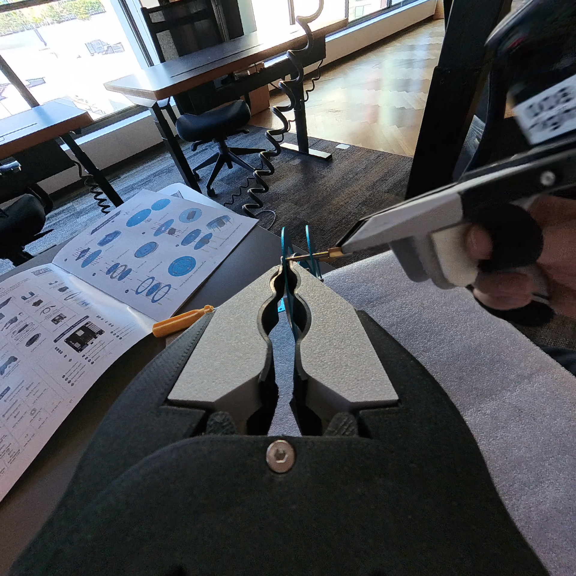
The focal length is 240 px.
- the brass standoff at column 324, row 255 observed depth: 15.4 centimeters
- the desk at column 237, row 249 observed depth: 35.1 centimeters
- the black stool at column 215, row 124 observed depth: 161.7 centimeters
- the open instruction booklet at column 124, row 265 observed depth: 35.9 centimeters
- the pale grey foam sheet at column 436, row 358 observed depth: 20.6 centimeters
